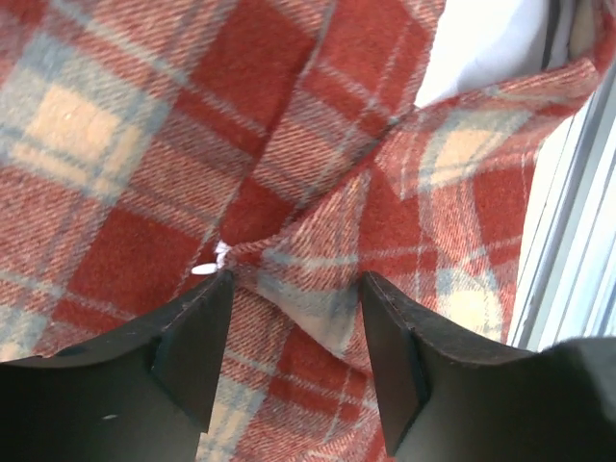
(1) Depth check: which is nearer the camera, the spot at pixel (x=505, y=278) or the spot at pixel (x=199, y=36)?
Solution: The spot at pixel (x=199, y=36)
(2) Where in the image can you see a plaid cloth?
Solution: (x=318, y=221)
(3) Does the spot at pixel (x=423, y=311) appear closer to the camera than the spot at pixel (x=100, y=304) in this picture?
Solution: Yes
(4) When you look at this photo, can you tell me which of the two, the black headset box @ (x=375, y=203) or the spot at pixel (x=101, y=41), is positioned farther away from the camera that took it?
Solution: I can't answer that: there isn't a black headset box in the photo.
